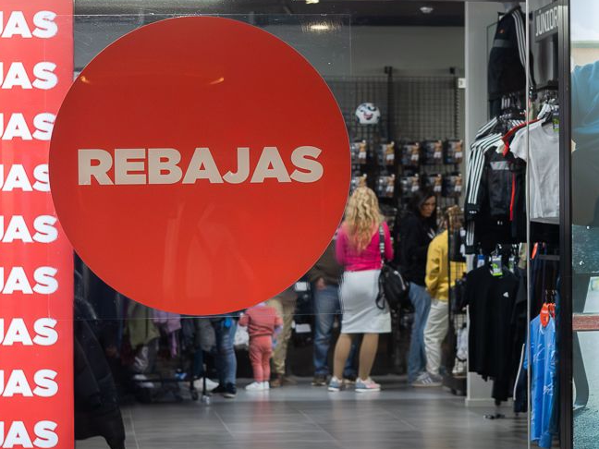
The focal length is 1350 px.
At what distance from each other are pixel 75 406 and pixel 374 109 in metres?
1.41

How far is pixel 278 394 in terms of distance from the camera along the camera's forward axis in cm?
458

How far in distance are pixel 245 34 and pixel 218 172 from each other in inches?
18.5

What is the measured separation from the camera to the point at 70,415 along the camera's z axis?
4.60 m

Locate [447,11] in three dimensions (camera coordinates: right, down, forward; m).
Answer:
(0.50, -0.73, 4.57)

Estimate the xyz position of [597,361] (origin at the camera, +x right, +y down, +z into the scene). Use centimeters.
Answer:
(102, 47, 456)

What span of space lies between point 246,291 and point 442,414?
0.79 m

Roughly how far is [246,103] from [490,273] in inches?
40.4

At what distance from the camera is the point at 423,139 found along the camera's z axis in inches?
181

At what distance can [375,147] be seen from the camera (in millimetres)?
4561

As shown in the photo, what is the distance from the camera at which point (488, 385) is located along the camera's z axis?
464 centimetres

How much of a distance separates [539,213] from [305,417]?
1.07m

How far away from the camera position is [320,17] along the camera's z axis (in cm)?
455

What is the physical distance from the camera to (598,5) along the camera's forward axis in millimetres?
4561

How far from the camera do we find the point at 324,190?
14.9ft

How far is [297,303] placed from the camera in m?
4.54

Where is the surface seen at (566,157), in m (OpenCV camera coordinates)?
(0.91, -0.23, 4.56)

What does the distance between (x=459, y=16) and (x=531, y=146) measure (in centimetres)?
51
